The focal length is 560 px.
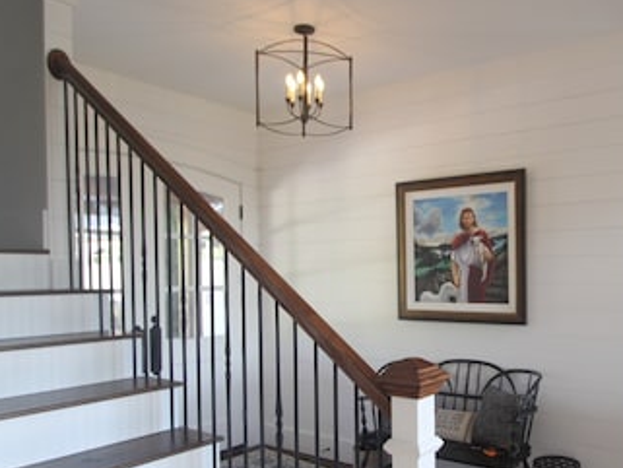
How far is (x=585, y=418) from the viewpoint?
3.20 m

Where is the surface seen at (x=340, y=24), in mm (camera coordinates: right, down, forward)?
(200, -1205, 3405)

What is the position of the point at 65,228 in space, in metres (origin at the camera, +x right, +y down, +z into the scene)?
(-1.22, -0.01, 3.22)

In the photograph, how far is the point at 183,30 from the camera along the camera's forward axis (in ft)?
12.2

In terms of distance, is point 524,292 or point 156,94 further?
point 156,94

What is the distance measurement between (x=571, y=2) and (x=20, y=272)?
310cm

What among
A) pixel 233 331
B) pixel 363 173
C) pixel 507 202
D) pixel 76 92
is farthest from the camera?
pixel 233 331

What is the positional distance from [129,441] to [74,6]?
2202mm

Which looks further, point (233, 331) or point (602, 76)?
point (233, 331)

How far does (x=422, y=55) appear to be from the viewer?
3770 mm

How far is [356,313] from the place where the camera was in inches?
180

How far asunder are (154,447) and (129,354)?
22.0 inches

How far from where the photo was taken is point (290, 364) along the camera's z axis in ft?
16.8

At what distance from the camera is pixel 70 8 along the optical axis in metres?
3.20

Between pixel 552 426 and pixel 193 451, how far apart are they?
2331mm

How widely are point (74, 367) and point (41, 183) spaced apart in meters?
1.11

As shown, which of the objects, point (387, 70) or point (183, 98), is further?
point (183, 98)

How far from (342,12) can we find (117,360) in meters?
2.14

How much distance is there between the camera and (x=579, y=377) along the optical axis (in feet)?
10.6

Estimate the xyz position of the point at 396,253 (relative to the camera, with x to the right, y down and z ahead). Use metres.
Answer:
(0.67, 0.15, 4.25)

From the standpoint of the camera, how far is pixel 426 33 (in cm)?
344

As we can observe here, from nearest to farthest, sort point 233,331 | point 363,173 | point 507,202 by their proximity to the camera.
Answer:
point 507,202, point 363,173, point 233,331

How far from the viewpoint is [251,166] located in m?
5.43
